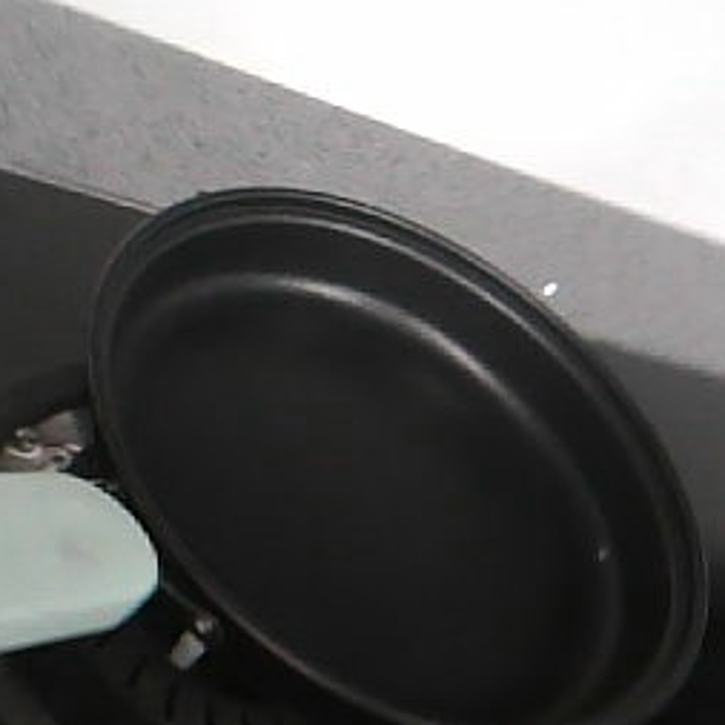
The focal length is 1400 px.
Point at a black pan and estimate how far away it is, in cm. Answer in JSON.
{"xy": [382, 457], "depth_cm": 36.8}
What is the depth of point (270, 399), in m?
0.361
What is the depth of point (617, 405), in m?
0.387
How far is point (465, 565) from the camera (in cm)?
35.8
